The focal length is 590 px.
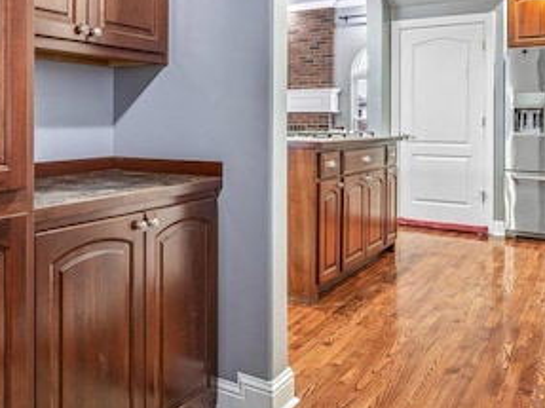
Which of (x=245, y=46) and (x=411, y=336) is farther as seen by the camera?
(x=411, y=336)

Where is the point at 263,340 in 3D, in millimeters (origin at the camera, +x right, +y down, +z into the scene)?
(-48, 521, 2383)

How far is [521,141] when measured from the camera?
18.7ft

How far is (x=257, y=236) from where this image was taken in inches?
92.8

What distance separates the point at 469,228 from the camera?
6121 mm

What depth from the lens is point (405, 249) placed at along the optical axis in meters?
5.36

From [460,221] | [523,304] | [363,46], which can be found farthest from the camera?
[363,46]

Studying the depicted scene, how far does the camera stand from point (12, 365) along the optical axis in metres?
1.47

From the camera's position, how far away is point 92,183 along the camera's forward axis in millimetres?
2188

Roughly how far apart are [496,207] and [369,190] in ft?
6.85

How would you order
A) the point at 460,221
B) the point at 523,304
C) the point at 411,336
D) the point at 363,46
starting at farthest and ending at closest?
the point at 363,46 > the point at 460,221 > the point at 523,304 > the point at 411,336

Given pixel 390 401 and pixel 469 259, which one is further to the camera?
pixel 469 259

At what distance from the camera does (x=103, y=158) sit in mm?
2605

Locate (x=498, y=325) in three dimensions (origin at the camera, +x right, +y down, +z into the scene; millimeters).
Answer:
(1249, 661, 3566)

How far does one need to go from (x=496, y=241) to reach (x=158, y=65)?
4248 mm

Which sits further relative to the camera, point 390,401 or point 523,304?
point 523,304

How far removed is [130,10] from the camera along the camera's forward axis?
7.26 ft

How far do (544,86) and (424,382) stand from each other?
373 centimetres

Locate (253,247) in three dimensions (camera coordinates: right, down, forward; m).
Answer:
(-0.08, 0.16, 2.37)

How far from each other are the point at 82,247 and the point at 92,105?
1.02m

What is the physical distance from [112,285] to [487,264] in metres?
3.73

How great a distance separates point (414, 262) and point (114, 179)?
3.16 m

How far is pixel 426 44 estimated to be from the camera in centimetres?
607
